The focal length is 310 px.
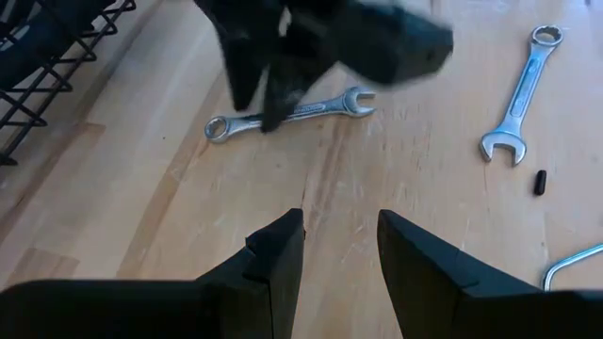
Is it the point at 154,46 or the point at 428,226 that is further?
the point at 154,46

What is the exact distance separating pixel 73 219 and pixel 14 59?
11.8 centimetres

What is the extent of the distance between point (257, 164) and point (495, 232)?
0.482 ft

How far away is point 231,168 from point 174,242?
0.059 meters

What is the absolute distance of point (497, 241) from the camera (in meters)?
0.161

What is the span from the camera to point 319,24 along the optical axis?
0.125 metres

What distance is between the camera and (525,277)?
0.497ft

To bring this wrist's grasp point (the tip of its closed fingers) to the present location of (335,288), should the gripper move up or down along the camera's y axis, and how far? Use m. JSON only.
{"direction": "down", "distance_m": 0.043}

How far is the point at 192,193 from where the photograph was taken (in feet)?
0.669

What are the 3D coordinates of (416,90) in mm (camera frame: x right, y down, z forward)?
(81, -58, 217)

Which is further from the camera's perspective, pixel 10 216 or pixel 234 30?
pixel 10 216

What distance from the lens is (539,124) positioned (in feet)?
0.623

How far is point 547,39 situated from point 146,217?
0.311 metres

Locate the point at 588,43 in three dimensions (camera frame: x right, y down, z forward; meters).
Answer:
(0.201, -0.091, 0.214)

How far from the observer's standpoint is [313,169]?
199mm

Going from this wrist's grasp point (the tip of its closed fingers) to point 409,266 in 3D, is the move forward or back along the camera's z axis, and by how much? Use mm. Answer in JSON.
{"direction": "back", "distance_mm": 32}

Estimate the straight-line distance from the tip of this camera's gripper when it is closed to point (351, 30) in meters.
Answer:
0.072

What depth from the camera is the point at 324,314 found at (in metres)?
0.157

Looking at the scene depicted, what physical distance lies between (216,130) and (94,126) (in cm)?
10.9

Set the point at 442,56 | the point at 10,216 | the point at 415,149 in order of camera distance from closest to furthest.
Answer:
the point at 442,56 → the point at 415,149 → the point at 10,216

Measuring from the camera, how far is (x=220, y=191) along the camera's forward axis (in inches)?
7.93

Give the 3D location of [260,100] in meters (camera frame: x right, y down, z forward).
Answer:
(-0.034, -0.056, 0.235)

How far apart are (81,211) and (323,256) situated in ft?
0.565

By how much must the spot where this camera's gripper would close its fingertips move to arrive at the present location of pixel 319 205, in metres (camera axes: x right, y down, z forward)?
(-0.001, 0.001, 0.077)

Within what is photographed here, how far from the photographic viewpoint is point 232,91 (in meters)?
0.206

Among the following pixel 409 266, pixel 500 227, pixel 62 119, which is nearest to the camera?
pixel 409 266

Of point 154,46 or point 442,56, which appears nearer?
point 442,56
